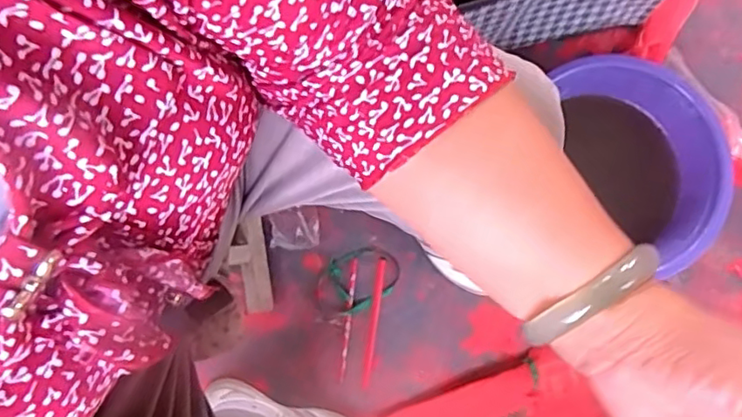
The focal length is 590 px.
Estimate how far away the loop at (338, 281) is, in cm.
82.4
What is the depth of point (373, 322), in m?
0.809
